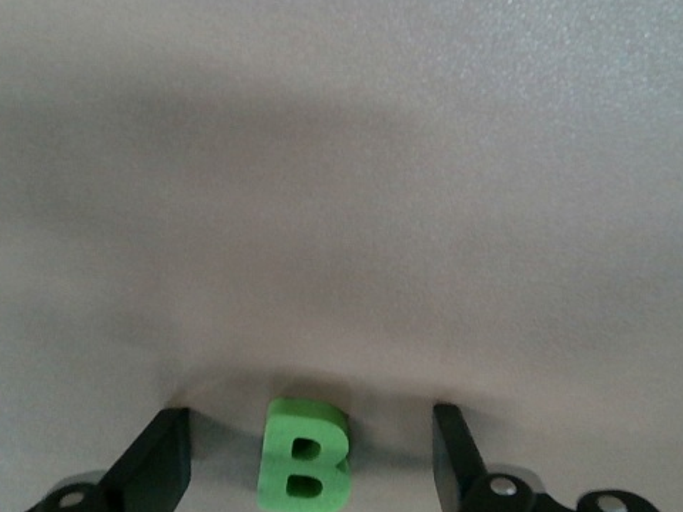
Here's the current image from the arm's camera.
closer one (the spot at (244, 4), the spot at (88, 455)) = spot at (244, 4)
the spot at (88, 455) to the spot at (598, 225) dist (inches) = 5.9
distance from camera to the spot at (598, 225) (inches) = 5.4
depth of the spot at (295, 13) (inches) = 4.8
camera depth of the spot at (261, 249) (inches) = 5.4
